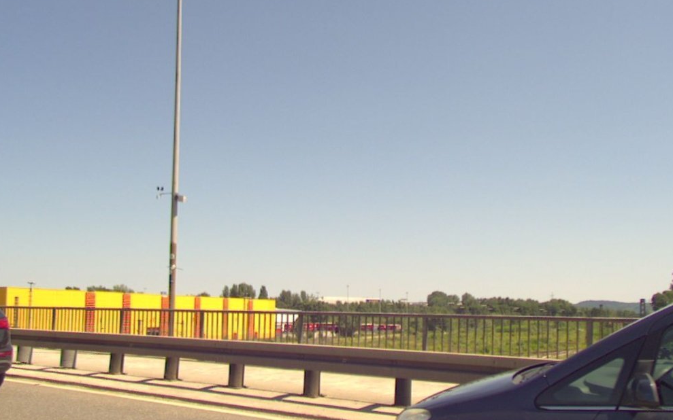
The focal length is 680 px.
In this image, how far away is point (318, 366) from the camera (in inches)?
318

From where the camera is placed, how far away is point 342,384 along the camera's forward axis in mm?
9937

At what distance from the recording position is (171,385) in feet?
31.1

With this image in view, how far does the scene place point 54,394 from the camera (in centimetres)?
925

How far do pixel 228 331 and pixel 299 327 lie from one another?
1.82m

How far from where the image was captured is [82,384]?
986 cm

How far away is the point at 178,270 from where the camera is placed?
47.1ft

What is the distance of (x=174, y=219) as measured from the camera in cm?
1453

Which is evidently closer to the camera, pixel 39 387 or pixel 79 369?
pixel 39 387

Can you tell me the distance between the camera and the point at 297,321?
469 inches

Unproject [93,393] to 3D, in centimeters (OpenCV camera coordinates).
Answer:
(-351, 255, 943)

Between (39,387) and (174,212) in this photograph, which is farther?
(174,212)

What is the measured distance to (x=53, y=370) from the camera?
11.6m

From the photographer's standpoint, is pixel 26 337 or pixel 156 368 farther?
pixel 156 368

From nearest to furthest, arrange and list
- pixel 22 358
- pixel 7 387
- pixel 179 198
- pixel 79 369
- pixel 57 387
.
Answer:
pixel 22 358
pixel 7 387
pixel 57 387
pixel 79 369
pixel 179 198

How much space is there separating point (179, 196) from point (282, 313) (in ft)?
13.8

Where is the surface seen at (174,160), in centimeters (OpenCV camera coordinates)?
(-353, -105, 1473)

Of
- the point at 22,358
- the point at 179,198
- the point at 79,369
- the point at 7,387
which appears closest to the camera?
the point at 22,358

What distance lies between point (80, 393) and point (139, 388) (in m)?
0.83

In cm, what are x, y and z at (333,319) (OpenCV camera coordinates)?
(-5, 182, 1158)

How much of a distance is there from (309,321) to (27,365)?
16.5 ft

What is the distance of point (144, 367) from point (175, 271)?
2.74m

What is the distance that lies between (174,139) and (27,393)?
6.94 m
